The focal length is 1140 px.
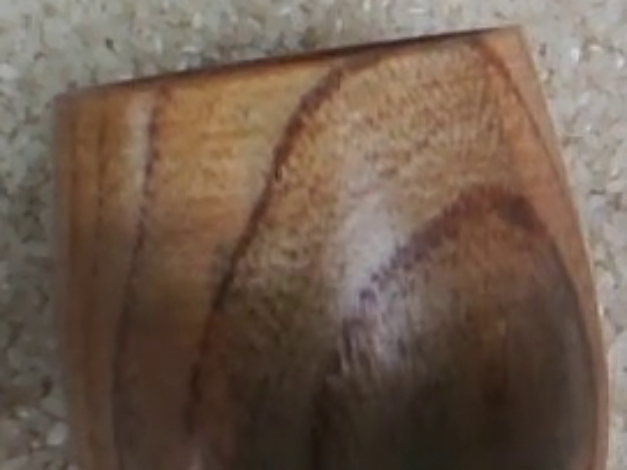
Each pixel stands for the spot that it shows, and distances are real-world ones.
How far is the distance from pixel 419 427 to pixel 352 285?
17 millimetres

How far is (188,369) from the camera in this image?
131mm

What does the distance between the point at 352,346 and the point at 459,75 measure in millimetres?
34

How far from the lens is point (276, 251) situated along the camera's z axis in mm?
127

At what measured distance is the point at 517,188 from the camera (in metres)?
0.136

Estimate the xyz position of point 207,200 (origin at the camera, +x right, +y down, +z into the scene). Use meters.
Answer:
(-0.012, -0.004, 0.128)

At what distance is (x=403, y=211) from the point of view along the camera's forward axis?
12.8 cm

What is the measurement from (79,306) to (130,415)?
0.015 metres

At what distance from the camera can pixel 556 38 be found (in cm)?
20.2

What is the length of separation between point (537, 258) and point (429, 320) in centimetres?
1.7

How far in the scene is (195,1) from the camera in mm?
198

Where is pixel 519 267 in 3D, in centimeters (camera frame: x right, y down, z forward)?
(2.4, 0.4, 13.5)

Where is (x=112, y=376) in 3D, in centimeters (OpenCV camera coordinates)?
(-2.4, 1.7, 13.7)

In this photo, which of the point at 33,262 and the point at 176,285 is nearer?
the point at 176,285

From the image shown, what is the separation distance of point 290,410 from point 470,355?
2.1 cm

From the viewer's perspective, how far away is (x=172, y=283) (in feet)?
0.428

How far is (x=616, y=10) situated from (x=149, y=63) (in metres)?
0.082

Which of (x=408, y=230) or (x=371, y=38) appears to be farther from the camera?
(x=371, y=38)

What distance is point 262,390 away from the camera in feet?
0.421

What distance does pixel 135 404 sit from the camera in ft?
0.443

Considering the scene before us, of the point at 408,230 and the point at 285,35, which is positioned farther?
the point at 285,35
